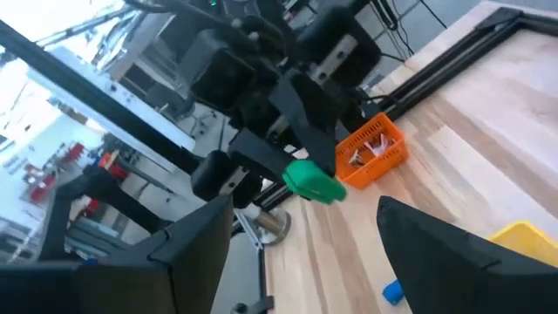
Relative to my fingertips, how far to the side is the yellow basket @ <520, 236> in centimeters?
right by 27.5 cm
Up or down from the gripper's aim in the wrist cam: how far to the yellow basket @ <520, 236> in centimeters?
down by 14.8 cm
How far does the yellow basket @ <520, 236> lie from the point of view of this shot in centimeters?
approximately 33.3 cm
